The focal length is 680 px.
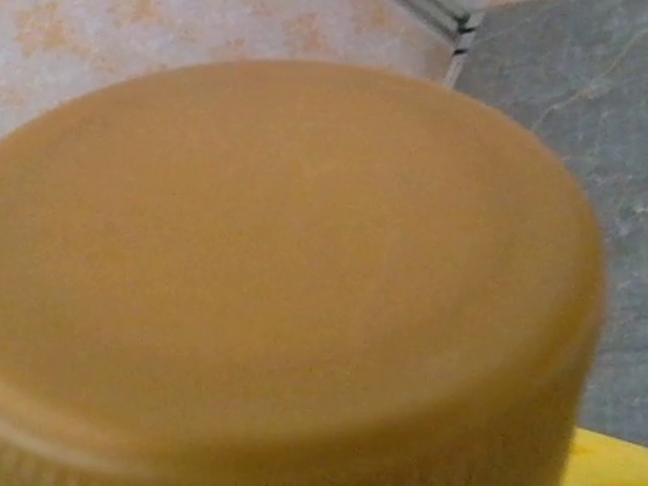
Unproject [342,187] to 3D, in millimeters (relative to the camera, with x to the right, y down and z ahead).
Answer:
(2, -5, 60)

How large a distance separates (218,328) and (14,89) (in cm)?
67.2

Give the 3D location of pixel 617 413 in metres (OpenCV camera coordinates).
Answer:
(0.193, 0.111, 0.464)

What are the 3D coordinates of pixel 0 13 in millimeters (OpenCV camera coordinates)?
(-307, -218, 617)

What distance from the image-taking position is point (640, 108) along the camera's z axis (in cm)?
54.1

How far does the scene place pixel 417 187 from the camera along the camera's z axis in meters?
0.060

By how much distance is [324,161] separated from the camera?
0.206ft

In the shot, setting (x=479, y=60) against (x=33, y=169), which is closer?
(x=33, y=169)

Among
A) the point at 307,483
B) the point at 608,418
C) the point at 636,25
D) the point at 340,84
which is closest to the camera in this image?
the point at 307,483

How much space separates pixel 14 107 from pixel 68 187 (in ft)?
2.143

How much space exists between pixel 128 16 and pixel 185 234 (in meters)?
0.684

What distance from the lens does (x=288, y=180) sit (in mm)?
61

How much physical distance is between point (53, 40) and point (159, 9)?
11.3 centimetres

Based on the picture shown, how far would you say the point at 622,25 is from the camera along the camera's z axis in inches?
23.24

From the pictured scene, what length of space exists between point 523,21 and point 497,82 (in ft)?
0.241

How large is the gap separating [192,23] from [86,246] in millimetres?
700

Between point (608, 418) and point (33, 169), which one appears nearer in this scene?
point (33, 169)

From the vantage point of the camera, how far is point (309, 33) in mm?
768

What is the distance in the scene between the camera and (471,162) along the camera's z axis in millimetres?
63

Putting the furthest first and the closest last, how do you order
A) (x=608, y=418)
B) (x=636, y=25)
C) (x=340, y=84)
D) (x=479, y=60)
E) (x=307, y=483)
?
(x=479, y=60), (x=636, y=25), (x=608, y=418), (x=340, y=84), (x=307, y=483)

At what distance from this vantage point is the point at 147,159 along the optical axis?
0.063 m

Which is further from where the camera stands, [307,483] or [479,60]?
[479,60]

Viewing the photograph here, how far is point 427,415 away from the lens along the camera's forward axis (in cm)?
4.6
